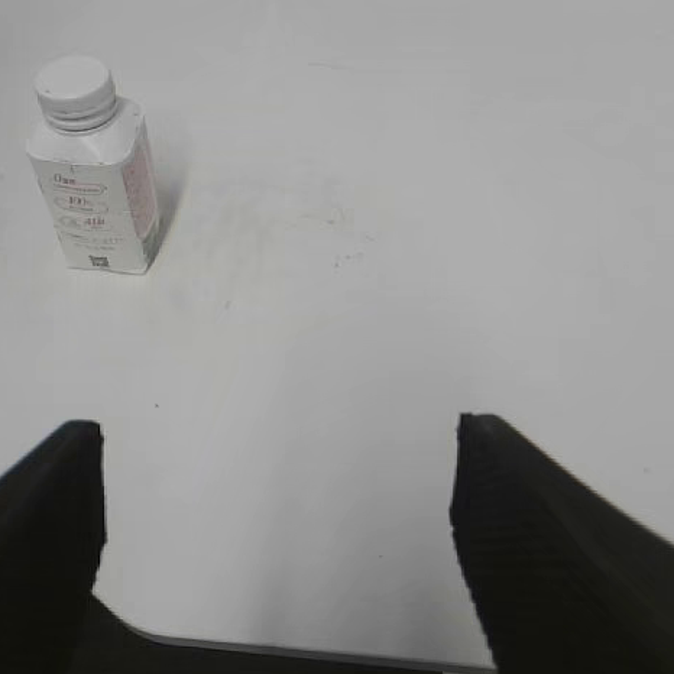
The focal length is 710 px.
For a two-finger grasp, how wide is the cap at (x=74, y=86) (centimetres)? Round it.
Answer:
About 4 centimetres
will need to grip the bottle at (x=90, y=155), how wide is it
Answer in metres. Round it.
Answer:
About 0.06 metres
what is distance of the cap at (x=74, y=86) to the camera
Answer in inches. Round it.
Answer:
About 14 inches
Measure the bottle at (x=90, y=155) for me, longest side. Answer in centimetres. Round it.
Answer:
About 13 centimetres
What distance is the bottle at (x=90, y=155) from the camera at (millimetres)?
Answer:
About 373 millimetres
